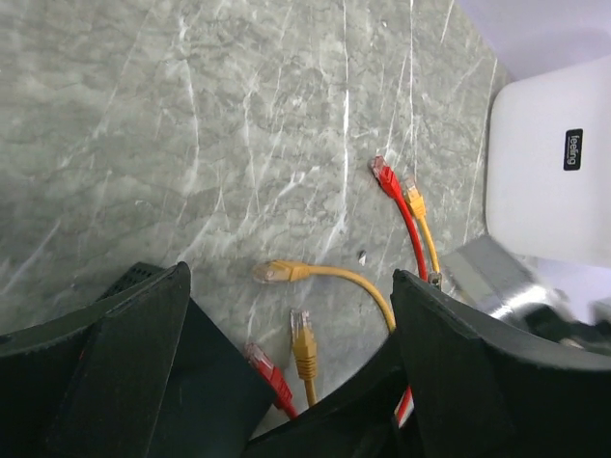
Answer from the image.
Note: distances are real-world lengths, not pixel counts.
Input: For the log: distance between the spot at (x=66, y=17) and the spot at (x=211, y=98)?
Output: Looks like 6.8 centimetres.
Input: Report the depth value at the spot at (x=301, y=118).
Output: Around 24.2 centimetres.
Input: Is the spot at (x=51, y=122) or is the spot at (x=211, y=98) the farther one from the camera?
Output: The spot at (x=211, y=98), by depth.
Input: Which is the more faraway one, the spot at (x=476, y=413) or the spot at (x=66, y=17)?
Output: That's the spot at (x=66, y=17).
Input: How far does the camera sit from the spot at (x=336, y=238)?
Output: That's 27.3 centimetres.
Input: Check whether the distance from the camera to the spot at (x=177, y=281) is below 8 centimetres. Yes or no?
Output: no
